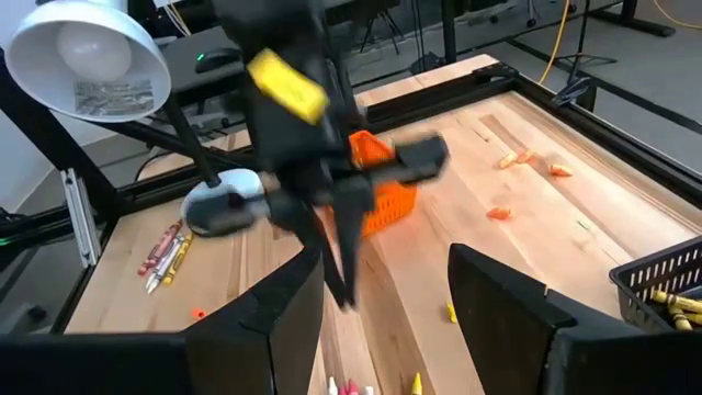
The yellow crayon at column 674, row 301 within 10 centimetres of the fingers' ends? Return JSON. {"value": false}
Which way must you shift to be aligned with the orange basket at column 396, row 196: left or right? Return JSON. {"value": "right"}
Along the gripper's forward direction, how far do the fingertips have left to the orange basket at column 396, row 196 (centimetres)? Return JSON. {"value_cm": 29.5}
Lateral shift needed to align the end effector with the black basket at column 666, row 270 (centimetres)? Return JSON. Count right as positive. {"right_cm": 23.9}
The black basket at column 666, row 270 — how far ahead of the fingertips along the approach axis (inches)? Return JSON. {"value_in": 5.9}
